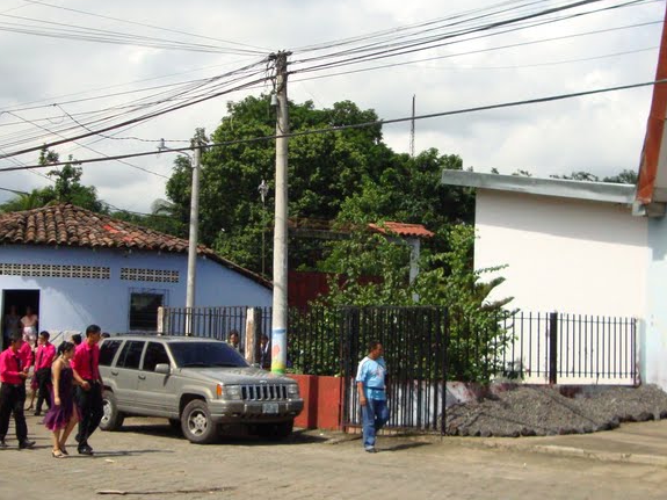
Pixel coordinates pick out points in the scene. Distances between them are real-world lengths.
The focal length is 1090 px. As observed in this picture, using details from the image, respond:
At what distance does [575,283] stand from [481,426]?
23.5 ft

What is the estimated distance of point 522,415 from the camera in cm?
1834

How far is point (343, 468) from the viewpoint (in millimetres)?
14982

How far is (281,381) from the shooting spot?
17959 mm

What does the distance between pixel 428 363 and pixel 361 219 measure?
12.1 meters

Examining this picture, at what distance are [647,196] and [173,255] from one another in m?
14.8

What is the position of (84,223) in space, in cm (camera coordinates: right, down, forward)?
(-733, -78, 3188)

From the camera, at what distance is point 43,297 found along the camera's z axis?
1159 inches

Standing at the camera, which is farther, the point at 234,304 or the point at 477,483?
the point at 234,304

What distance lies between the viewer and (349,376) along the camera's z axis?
62.8 ft

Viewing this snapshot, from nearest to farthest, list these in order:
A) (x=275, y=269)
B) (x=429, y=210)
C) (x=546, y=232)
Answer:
(x=275, y=269), (x=546, y=232), (x=429, y=210)

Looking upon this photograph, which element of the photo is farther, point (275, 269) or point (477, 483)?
point (275, 269)

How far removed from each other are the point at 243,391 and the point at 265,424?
3.21 feet

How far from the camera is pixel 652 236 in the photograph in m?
22.6

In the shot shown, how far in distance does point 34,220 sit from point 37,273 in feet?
8.08

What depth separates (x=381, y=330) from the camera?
18.8 meters

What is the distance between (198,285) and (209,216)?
1554cm

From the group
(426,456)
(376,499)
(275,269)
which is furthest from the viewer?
(275,269)

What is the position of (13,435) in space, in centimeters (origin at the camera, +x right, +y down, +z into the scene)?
(-548, 318, 1858)

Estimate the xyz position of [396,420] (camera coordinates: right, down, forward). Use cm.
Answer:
(106, 289, 1863)

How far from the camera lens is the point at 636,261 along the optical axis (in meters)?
23.1

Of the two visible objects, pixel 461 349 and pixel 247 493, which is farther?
pixel 461 349

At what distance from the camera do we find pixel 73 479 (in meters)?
13.0
